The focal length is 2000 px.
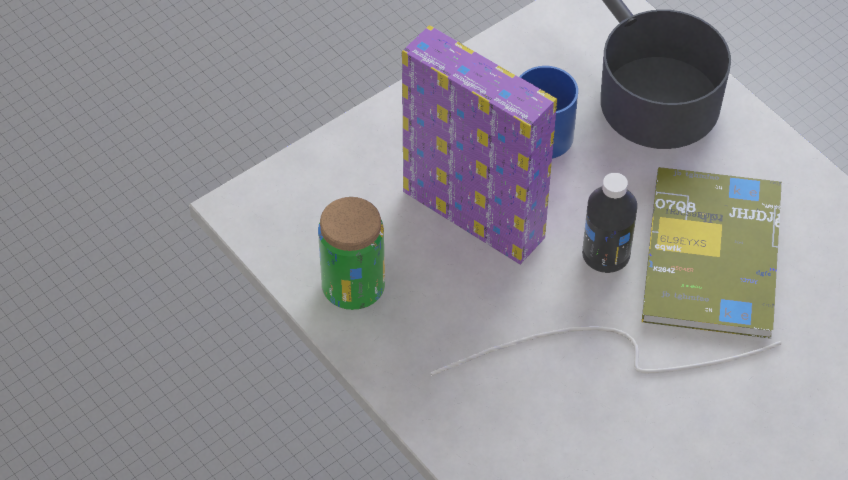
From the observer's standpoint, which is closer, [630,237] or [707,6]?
[630,237]

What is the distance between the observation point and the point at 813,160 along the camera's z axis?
2687mm

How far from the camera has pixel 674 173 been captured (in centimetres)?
265.0

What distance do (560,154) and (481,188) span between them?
0.208 meters

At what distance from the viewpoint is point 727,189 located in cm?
263.4

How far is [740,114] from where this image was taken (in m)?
2.734

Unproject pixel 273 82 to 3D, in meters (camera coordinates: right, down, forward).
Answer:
(-0.276, -0.289, 3.678)

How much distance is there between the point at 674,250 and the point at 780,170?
0.699ft

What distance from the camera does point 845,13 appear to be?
3.782 m

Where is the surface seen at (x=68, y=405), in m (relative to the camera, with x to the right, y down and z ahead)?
(-0.580, 0.270, 3.265)

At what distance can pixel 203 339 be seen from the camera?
3.342 metres

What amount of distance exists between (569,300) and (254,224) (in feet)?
1.393

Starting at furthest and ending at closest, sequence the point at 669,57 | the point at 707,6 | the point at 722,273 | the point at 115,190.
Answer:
the point at 707,6
the point at 115,190
the point at 669,57
the point at 722,273

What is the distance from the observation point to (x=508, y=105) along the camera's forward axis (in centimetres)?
237.6

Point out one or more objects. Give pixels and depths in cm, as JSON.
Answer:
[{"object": "box", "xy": [476, 143], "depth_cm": 245.7}, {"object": "jar", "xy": [351, 253], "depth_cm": 244.1}]

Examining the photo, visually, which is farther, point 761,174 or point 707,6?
point 707,6

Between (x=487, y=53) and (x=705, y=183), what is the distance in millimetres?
374

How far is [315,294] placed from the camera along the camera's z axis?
8.384 ft
